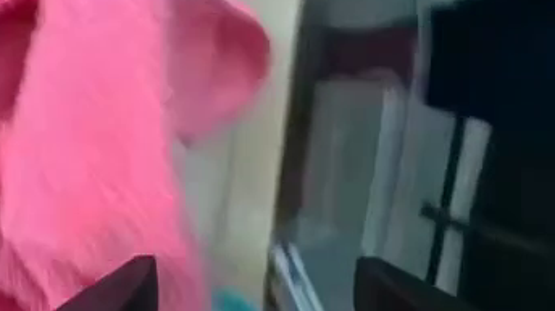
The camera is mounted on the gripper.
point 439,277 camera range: 1844 millimetres
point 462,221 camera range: 1779 millimetres
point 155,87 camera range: 150 millimetres
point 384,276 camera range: 95 millimetres
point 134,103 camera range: 149 millimetres
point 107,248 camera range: 150 millimetres
